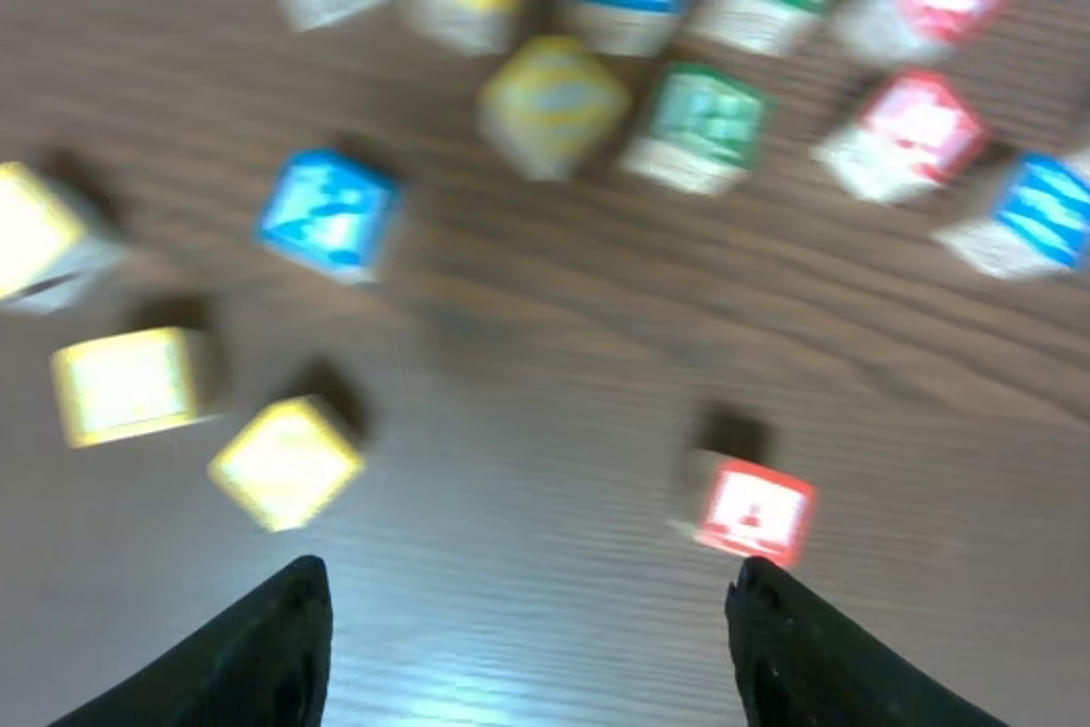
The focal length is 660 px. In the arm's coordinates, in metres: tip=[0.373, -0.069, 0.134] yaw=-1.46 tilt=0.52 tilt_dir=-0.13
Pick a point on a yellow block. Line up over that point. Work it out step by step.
Yellow block: pixel (124, 374)
Going straight down, the gripper lands at: (468, 476)
Offset right in the image ≈ -0.104 m
Offset up in the image ≈ 0.034 m
Image right, in the arm's axes = (cos(yaw), sin(yaw)) = (cos(-1.46), sin(-1.46)) = (0.111, -0.994)
Image up, in the arm's axes = (-sin(yaw), cos(yaw)) = (0.994, 0.111)
Move = offset right × image right + offset up × image up = -0.104 × (0.111, -0.994) + 0.034 × (0.994, 0.111) = (0.022, 0.107) m
Goal = tip + move = (0.373, -0.069) + (0.022, 0.107) = (0.395, 0.038) m
Distance to move = √(0.022² + 0.107²) = 0.109 m
Lined up before the move (within 0.02 m)? 0.109 ≥ 0.02, so no
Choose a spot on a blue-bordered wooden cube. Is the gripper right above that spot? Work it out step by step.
Blue-bordered wooden cube: pixel (325, 221)
Going straight down, the gripper lands at: (468, 476)
Offset right in the image ≈ -0.046 m
Offset up in the image ≈ 0.082 m
Image right, in the arm's axes = (cos(yaw), sin(yaw)) = (cos(-1.46), sin(-1.46)) = (0.111, -0.994)
Image up, in the arm's axes = (-sin(yaw), cos(yaw)) = (0.994, 0.111)
Move = offset right × image right + offset up × image up = -0.046 × (0.111, -0.994) + 0.082 × (0.994, 0.111) = (0.076, 0.055) m
Goal = tip + move = (0.373, -0.069) + (0.076, 0.055) = (0.449, -0.014) m
Distance to move = √(0.076² + 0.055²) = 0.094 m
Lined up (within 0.02 m)? 0.094 ≥ 0.02, so no
